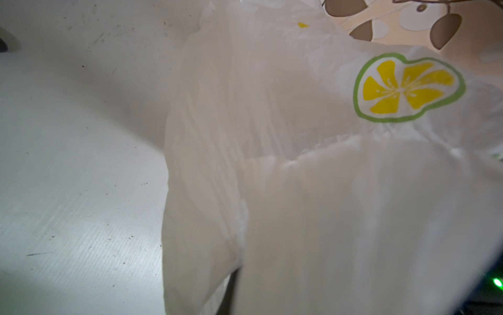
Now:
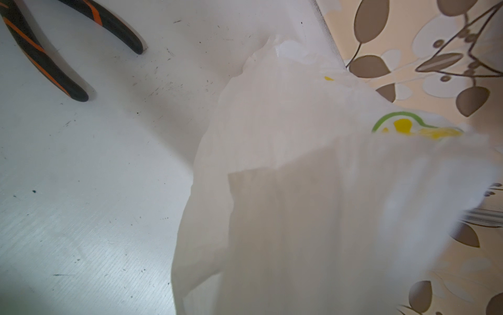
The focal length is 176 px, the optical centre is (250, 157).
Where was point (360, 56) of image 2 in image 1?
out of view
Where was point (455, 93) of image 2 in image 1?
[430, 24]
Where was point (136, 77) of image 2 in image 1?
[69, 18]
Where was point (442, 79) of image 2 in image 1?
[418, 9]
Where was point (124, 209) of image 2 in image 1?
[94, 179]
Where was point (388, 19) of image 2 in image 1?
out of view
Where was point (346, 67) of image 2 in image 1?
[322, 5]
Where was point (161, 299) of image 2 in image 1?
[156, 260]
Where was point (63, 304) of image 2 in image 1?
[48, 281]
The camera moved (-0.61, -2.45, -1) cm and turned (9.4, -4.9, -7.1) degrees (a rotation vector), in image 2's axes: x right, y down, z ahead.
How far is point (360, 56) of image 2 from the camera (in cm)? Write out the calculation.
Match in image 1: out of view, so can't triangulate
Depth ≈ 48.9 cm
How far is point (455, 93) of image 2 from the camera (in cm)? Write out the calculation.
Match in image 1: (430, 24)
Lens distortion: small, but non-square pixels can throw off triangulation
Depth ≈ 43.6 cm
